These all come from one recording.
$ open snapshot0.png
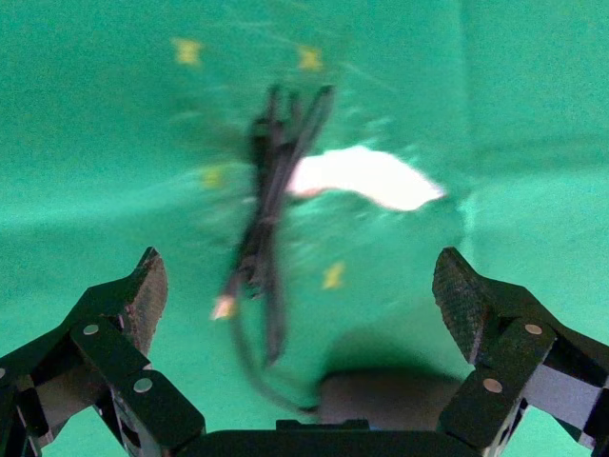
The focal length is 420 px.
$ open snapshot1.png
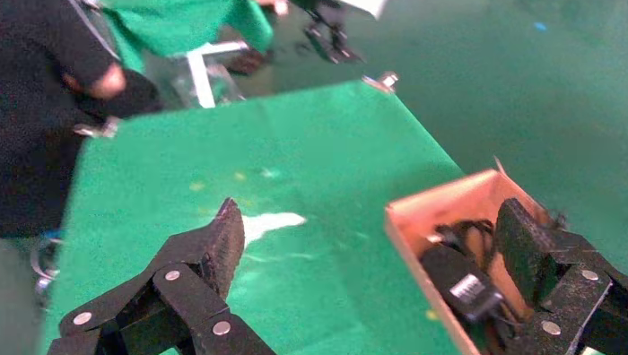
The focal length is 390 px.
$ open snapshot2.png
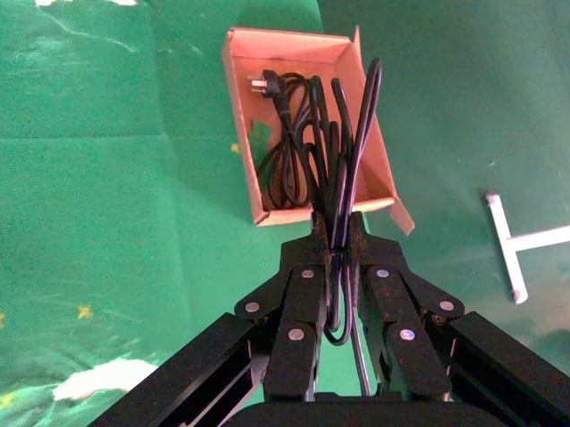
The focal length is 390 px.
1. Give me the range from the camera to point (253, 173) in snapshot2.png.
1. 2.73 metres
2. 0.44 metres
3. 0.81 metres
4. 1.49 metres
2
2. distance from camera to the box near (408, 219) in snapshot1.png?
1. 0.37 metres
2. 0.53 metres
2
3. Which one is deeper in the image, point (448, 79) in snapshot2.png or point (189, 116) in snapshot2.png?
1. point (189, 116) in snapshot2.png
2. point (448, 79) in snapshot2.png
2
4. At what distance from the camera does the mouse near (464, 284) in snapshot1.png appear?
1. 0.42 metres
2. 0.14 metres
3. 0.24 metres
1
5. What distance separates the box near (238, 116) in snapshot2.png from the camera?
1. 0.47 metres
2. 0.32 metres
1
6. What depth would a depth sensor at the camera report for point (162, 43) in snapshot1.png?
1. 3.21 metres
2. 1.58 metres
2
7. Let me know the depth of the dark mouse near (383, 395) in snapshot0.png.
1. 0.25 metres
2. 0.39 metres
1
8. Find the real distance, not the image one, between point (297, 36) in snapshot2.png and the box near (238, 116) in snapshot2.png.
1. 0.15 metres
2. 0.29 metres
1
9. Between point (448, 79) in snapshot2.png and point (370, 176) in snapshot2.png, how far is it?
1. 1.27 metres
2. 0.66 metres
1
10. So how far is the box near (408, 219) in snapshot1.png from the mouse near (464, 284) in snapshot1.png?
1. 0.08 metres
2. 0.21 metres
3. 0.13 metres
3
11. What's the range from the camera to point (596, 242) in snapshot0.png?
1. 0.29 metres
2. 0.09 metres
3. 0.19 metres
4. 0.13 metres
1
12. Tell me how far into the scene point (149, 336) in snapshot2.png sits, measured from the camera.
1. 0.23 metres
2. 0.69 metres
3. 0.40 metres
3
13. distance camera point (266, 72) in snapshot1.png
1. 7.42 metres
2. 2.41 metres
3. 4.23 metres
2
